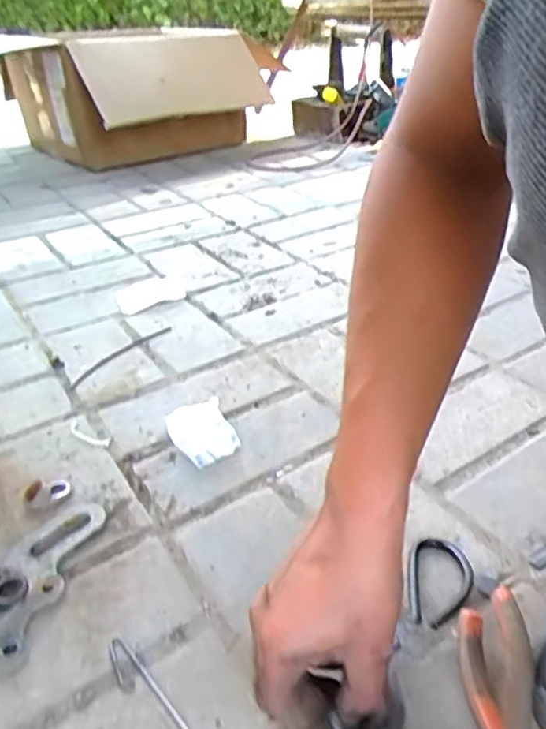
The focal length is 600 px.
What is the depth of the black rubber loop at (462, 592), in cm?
42.6
